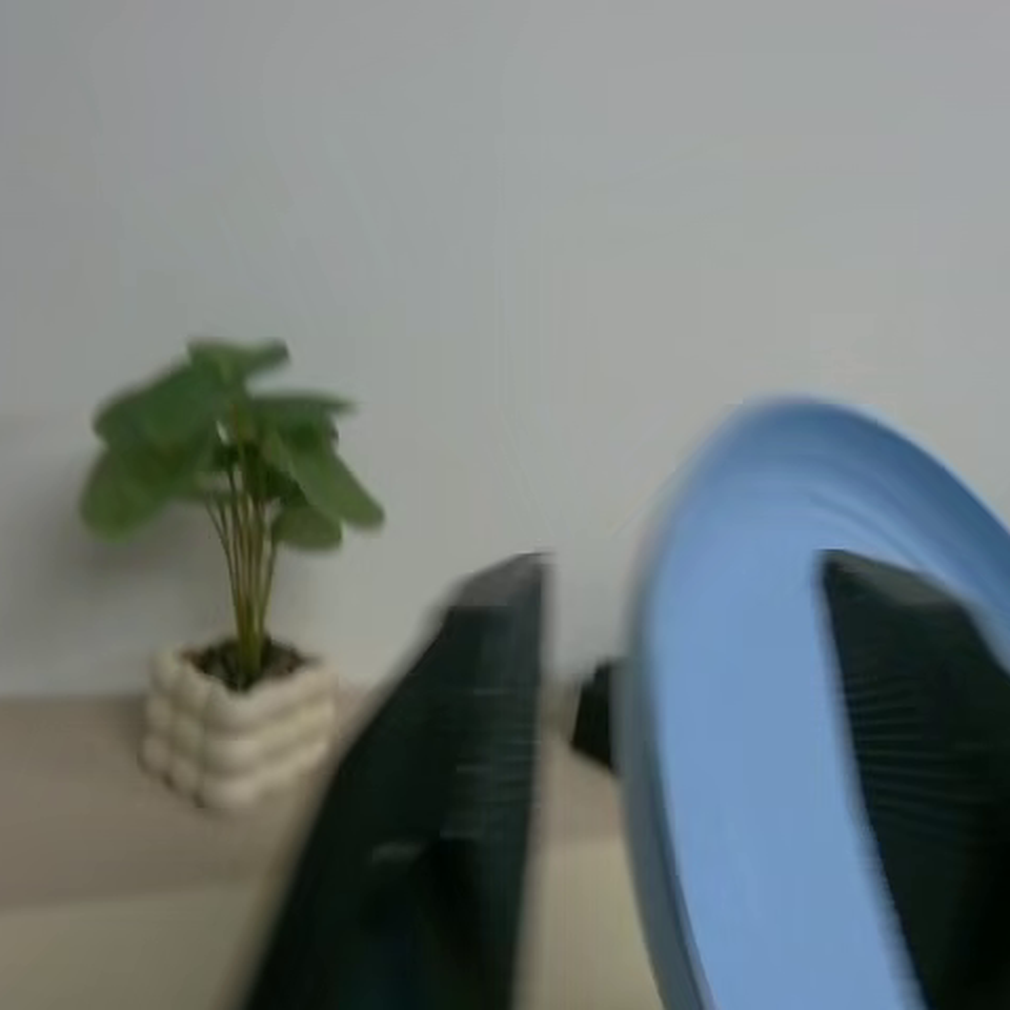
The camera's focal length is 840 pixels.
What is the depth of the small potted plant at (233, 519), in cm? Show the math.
Physical size ≈ 27.8 cm
Edge pixels: (189, 344), (298, 777)
Size in the image = √((298 − 189)² + (777 − 344)²) = 447 px
Depth = focal length × physical size ÷ size in the image = 840 × 27.8 ÷ 447 = 52.2 cm
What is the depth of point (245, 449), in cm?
48.0
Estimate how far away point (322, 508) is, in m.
0.470
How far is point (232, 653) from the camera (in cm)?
52.5
